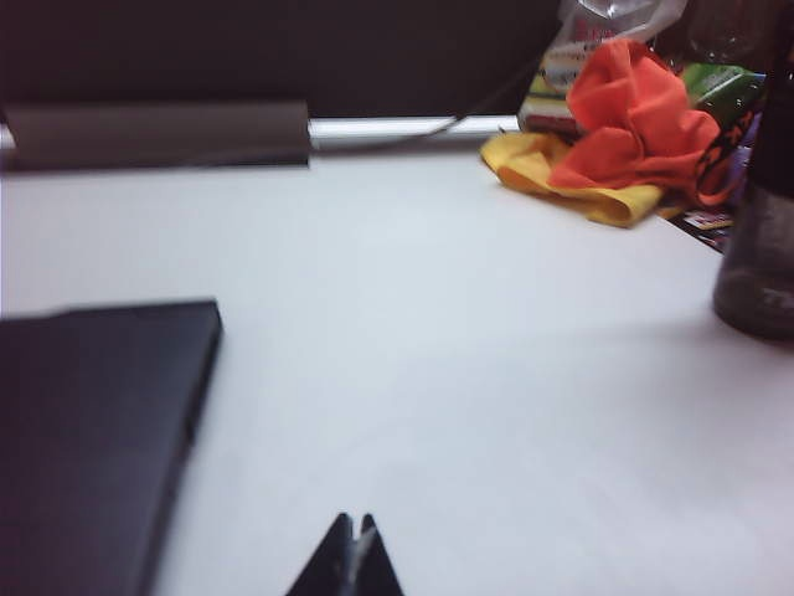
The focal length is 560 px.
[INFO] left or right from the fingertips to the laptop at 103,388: Left.
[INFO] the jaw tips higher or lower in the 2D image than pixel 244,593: Higher.
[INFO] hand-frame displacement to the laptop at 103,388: Left 0.158 m; down 0.122 m; forward 0.171 m.
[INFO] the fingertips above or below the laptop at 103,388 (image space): Below.
